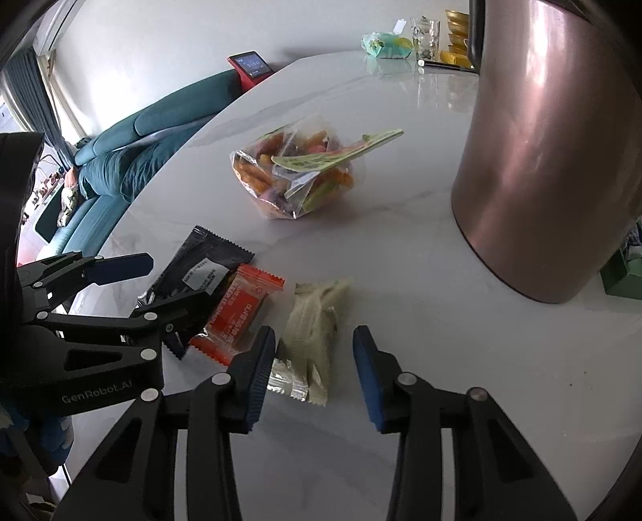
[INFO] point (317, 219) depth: 180 mm
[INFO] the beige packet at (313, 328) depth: 113 mm
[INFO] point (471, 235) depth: 139 mm
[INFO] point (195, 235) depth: 170 mm
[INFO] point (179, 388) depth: 128 mm
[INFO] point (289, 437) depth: 106 mm
